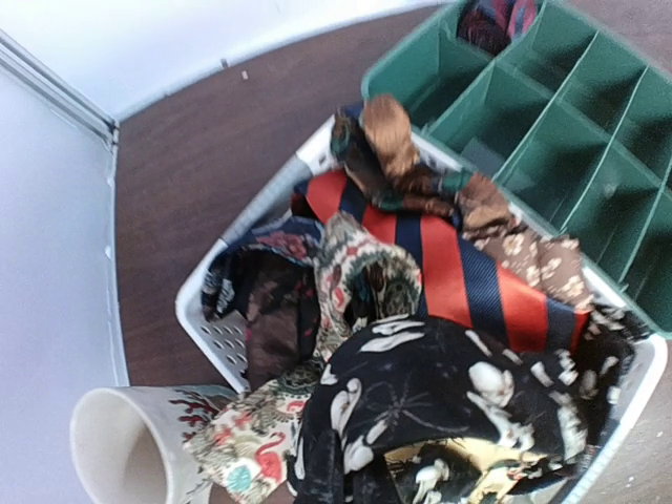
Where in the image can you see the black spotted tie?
[441, 404]

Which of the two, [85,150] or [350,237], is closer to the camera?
[350,237]

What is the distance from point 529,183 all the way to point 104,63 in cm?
52.6

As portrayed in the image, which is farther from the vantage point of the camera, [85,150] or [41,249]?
[85,150]

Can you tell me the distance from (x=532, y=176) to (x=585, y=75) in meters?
0.15

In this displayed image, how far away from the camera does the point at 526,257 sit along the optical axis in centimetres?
16.7

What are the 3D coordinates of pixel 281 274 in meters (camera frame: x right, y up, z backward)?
(-0.040, -0.008, -0.224)

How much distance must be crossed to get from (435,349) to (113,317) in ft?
1.39

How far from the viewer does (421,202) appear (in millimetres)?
206

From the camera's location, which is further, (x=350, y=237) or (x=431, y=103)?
(x=431, y=103)

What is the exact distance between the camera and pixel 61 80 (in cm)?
32.7

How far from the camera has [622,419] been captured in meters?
0.17

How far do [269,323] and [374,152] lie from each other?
5.21 inches

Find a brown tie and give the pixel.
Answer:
(389, 131)

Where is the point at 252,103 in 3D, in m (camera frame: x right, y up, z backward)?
(-0.107, 0.183, -0.370)

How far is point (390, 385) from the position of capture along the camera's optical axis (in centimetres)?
9.0

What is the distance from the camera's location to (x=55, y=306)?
300 millimetres

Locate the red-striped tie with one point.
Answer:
[452, 263]

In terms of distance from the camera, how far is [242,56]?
1.326ft

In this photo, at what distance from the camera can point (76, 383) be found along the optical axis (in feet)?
0.97
